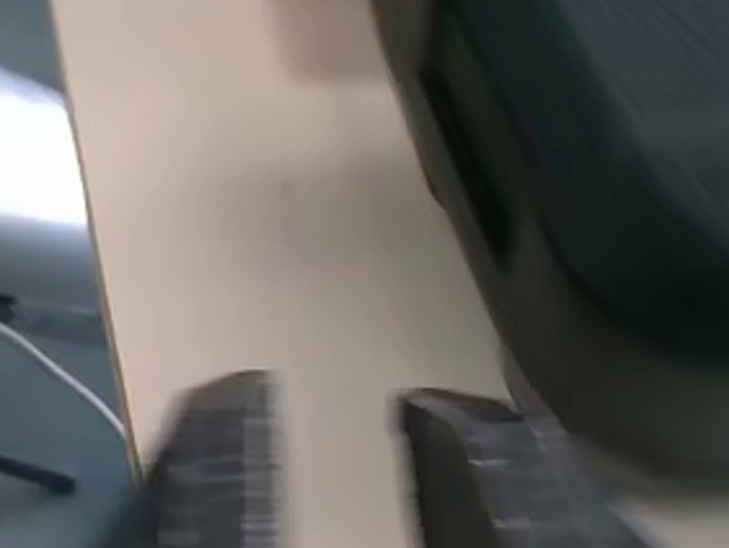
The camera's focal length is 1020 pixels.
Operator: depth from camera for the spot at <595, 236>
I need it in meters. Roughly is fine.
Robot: Approx. 0.13 metres.
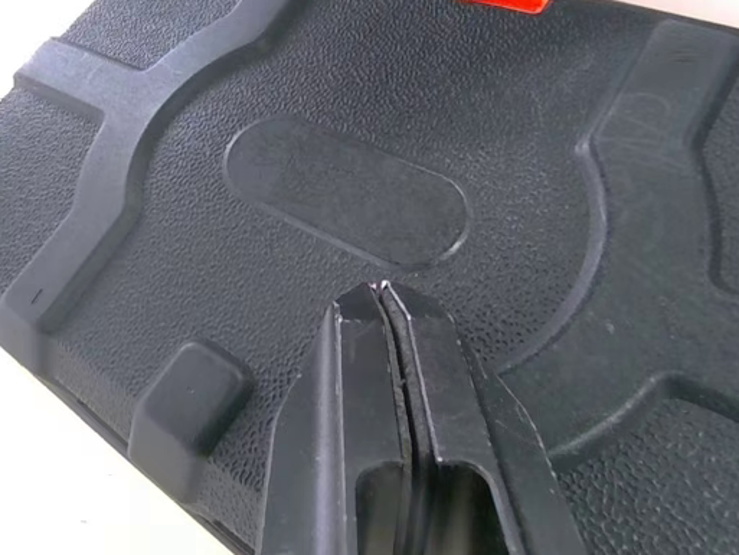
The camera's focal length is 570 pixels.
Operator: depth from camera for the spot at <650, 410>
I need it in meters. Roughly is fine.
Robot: Approx. 0.10 metres.
